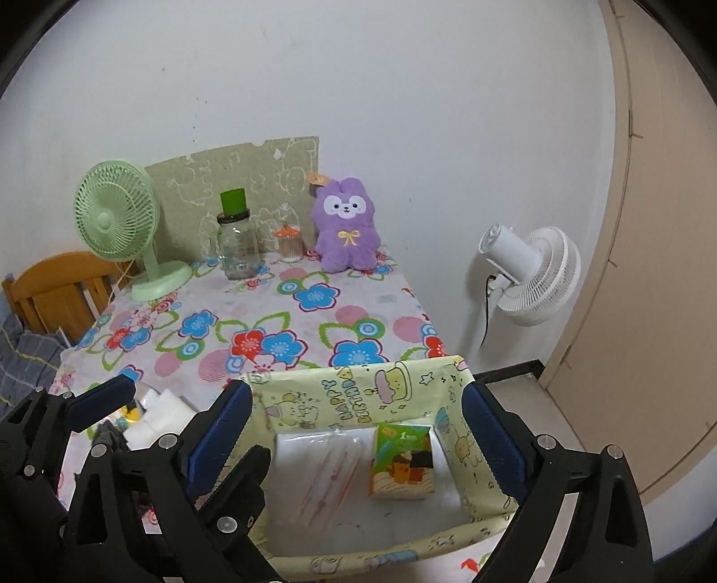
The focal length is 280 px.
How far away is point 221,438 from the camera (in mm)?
80

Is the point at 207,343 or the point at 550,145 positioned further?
the point at 550,145

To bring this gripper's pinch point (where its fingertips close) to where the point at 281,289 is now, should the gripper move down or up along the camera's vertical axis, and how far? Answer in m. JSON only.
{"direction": "up", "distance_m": 0.072}

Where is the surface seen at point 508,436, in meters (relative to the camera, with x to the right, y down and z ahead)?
(0.050, 0.042, 0.073)

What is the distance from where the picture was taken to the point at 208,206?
58.1 cm

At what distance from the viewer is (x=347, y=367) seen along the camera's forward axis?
0.220 m

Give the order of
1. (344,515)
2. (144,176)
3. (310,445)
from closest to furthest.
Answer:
1. (344,515)
2. (310,445)
3. (144,176)

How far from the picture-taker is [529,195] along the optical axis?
680 millimetres

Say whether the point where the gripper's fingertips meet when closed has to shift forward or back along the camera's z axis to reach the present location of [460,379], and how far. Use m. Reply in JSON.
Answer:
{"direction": "forward", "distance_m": 0.090}

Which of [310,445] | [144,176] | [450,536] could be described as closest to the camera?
[450,536]

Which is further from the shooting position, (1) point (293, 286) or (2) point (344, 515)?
(1) point (293, 286)

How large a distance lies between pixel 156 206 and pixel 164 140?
9.52 inches

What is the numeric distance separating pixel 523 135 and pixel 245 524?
919 mm

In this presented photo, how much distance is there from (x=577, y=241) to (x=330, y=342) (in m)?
1.025

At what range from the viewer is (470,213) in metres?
0.699

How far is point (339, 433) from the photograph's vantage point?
25.4 cm

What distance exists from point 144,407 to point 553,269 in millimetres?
810

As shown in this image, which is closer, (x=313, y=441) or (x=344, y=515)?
(x=344, y=515)

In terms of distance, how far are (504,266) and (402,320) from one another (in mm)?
364

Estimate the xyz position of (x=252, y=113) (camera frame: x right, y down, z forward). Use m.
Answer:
(-0.236, -0.440, 0.479)

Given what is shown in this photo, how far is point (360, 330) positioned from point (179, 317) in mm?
336

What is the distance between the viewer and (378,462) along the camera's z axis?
20.8 centimetres

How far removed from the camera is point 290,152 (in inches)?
21.69

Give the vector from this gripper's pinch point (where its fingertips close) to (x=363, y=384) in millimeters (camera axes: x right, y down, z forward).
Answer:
(5, 28, 97)

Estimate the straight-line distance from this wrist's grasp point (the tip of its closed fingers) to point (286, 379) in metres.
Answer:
0.103

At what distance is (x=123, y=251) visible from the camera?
396 millimetres

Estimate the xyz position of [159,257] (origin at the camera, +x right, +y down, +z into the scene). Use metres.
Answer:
(-0.548, -0.139, 0.619)
